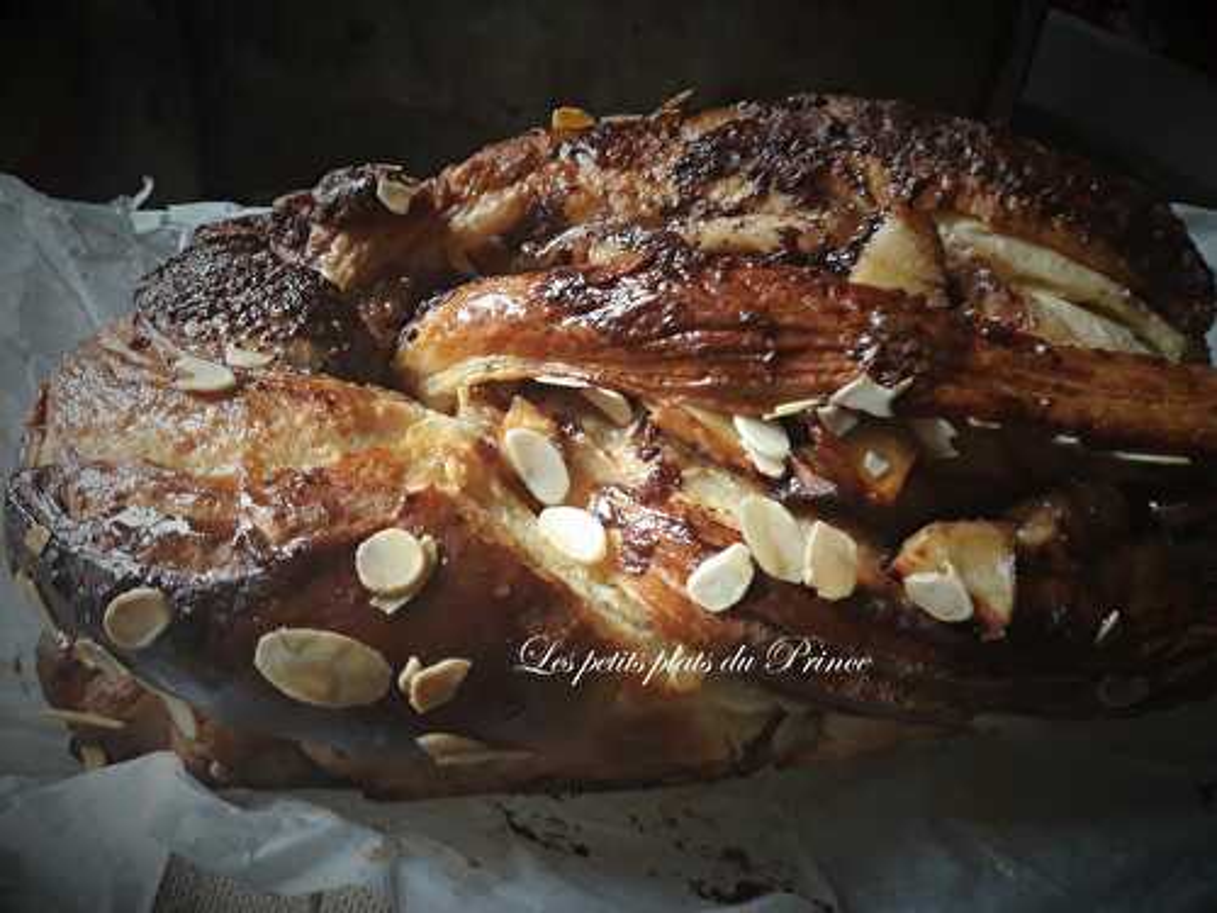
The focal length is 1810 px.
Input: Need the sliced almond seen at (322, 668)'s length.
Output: 2.1 centimeters.
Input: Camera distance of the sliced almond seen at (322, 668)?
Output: Estimated at 27.3 centimeters.
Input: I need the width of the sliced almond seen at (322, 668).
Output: It's about 1.1 centimeters across.
